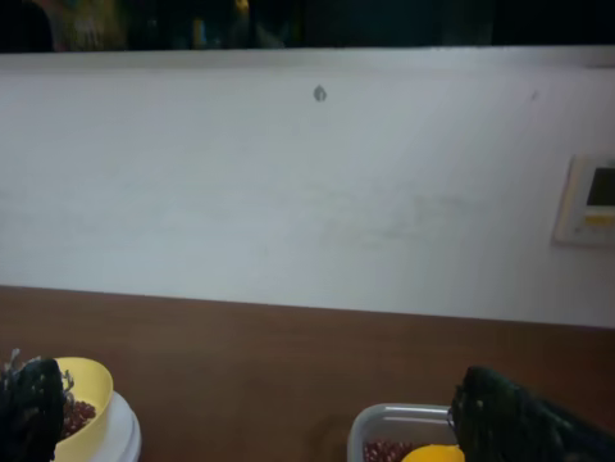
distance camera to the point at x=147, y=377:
50.8 centimetres.
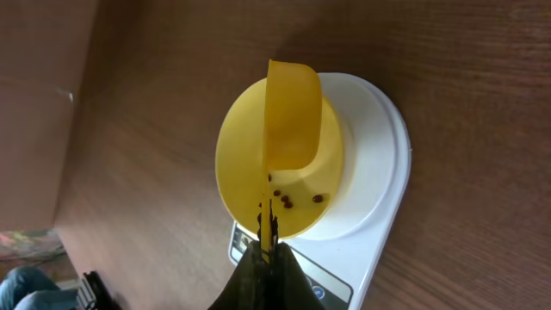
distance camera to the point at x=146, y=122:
50.9 centimetres.
